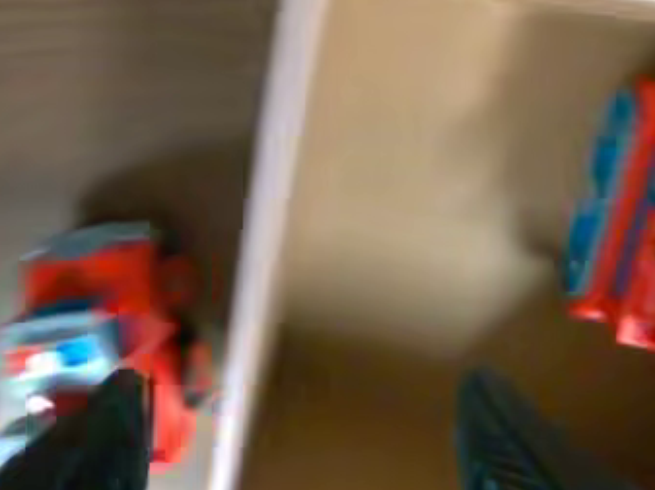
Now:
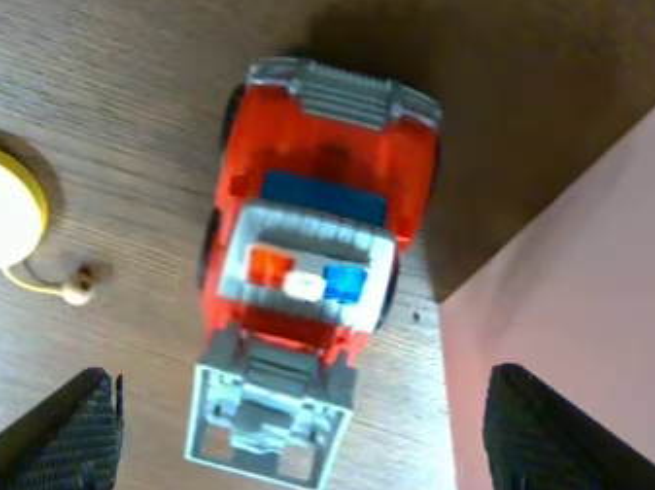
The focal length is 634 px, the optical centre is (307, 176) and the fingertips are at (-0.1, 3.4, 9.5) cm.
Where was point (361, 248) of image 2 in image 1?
[76, 326]
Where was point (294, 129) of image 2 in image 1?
[43, 275]
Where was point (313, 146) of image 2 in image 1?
[54, 280]
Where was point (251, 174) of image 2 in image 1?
[22, 313]
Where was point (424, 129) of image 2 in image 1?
[131, 242]
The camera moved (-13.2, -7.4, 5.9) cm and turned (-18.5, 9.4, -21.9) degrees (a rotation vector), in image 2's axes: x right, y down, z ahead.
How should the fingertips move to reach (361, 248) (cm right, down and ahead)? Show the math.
Same point in image 1: (76, 326)
Lens distortion: small
With the camera's turn undone = (76, 326) rotated by (18.5, -9.4, 21.9) degrees = (-52, 1)
Disparity in x = -52 - 361 = -413 px
Pixels from centre = -52 - 307 = -359 px
Depth = (focal length * move right - pixels from centre * move ahead) / disparity = (634 * (-13.2) - (-359) * 5.9) / (-413) = (-8368.8 - (-2118.1)) / (-413) = -6250.7 / (-413) = 15.1 cm
Right of the camera = (x - centre x) * depth / focal length = (361 - 307) * 15.1 / 634 = 1.3 cm
Down from the camera = (y - centre y) * depth / focal length = (248 - 176) * 15.1 / 634 = 1.7 cm
Offset = (right, down, depth) - fingertips = (1.3, 1.7, 15.1) - (-0.1, 3.4, 9.5) = (1.4, -1.7, 5.6) cm
Would the fingertips close on that exact spot? no
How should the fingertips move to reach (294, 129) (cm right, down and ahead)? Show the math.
Same point in image 1: (43, 275)
Lens distortion: small
With the camera's turn undone = (43, 275) rotated by (18.5, -9.4, 21.9) degrees = (-77, -69)
Disparity in x = -77 - 294 = -371 px
Pixels from centre = -77 - 307 = -384 px
Depth = (focal length * move right - pixels from centre * move ahead) / disparity = (634 * (-13.2) - (-384) * 5.9) / (-371) = (-8368.8 - (-2265.6)) / (-371) = -6103.2 / (-371) = 16.5 cm
Right of the camera = (x - centre x) * depth / focal length = (294 - 307) * 16.5 / 634 = -0.3 cm
Down from the camera = (y - centre y) * depth / focal length = (129 - 176) * 16.5 / 634 = -1.2 cm
Offset = (right, down, depth) - fingertips = (-0.3, -1.2, 16.5) - (-0.1, 3.4, 9.5) = (-0.2, -4.6, 7.0) cm
Would the fingertips close on that exact spot? no
